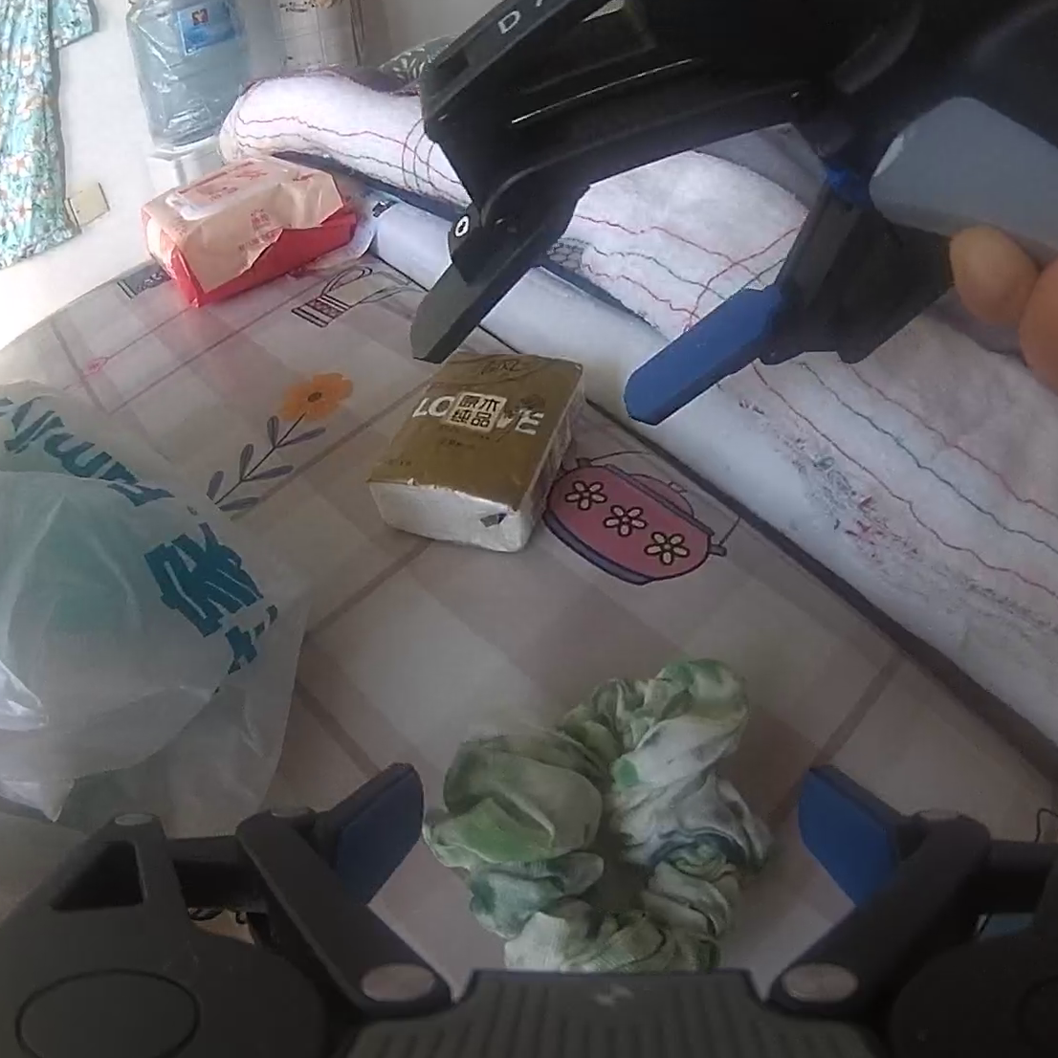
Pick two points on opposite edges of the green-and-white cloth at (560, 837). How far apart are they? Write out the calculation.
True span ≈ 7.0 cm
Opposite edges: (438, 858), (747, 806)
Span in pixels = √((747 - 438)² + (858 - 806)²) = 313 px
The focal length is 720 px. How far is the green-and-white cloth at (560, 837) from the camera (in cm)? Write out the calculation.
Depth = focal length × true span / span in pixels = 720 × 7.0 / 313 = 16.1 cm
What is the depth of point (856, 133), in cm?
11.4
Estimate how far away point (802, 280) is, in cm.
17.1
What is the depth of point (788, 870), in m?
0.166
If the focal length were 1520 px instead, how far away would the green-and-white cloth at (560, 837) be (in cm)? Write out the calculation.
Depth = focal length × true span / span in pixels = 1520 × 7.0 / 313 = 34.0 cm
